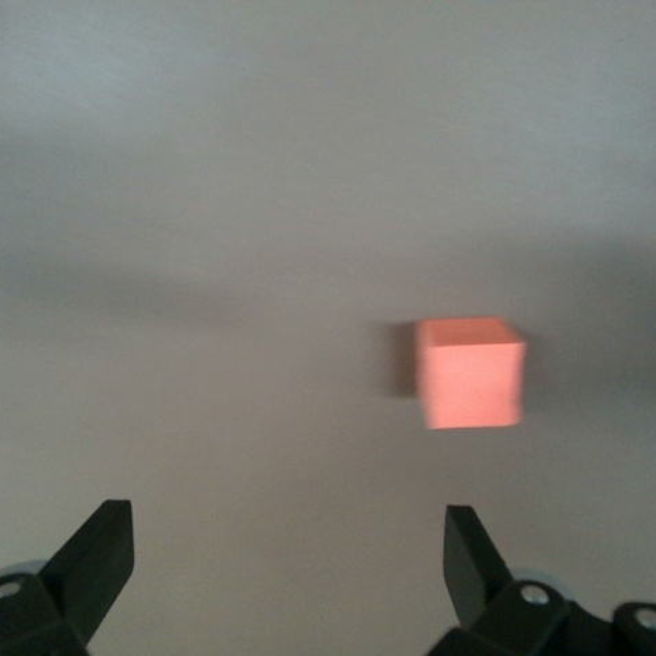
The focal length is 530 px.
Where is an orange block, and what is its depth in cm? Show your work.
Pixel: (469, 358)
Opposite edges: (469, 319), (472, 427)
Size in pixels = sqrt((472 - 469)^2 + (427 - 319)^2) = 108 px
Physical size ≈ 8.0 cm
Distance from the camera = focal length * physical size / size in pixels = 530 * 8.0 / 108 = 39.3 cm
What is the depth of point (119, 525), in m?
0.141
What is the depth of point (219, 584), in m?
0.503
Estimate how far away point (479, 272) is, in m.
0.398
